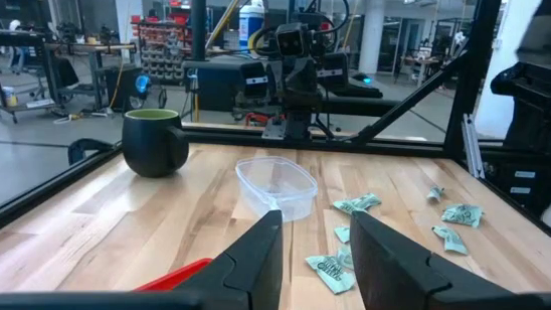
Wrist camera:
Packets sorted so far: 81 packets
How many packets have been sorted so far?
81 packets
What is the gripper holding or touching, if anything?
It isn't holding anything.
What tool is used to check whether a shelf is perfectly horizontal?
A spirit level
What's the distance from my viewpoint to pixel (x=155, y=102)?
3.58 m
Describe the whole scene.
A light wooden table holds a dark mug, a clear plastic container, several small pale green packets and part of something red near the bottom edge. Black gripper fingers reach in from the bottom, and a black frame with robot equipment stands at the far side of the table. Behind it is a large workshop or lab with desks, chairs and a rack of red and grey items.
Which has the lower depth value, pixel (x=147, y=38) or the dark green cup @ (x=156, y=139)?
The dark green cup @ (x=156, y=139)
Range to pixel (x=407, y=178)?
0.57 m
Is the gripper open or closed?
The gripper is open, with a gap between its two fingers.
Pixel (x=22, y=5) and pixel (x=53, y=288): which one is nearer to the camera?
Pixel (x=53, y=288)
